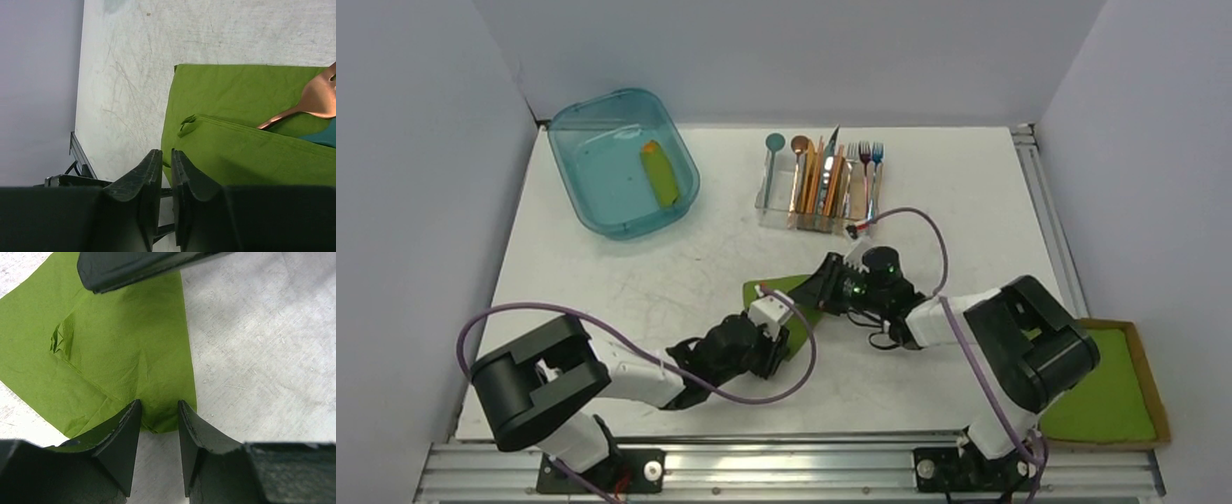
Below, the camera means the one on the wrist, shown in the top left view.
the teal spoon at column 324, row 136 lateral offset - 9 cm to the right
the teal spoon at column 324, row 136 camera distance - 11 cm
